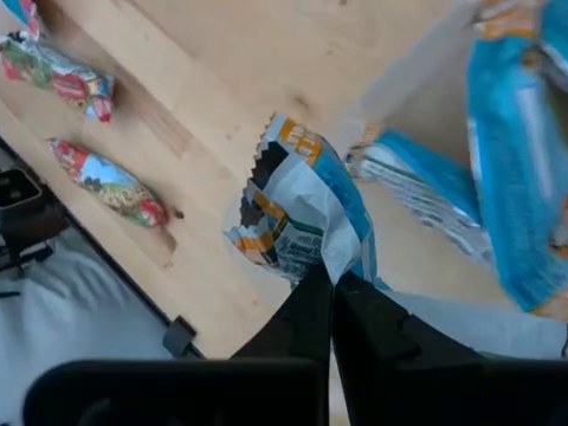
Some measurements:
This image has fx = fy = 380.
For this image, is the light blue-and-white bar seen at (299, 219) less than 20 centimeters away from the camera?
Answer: yes
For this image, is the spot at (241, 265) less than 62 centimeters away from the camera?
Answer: yes
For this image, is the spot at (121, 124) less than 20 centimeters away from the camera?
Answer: no
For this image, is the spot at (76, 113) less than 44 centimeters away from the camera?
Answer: yes
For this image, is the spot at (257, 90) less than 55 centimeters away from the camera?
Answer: yes
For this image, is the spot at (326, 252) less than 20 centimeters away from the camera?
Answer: yes
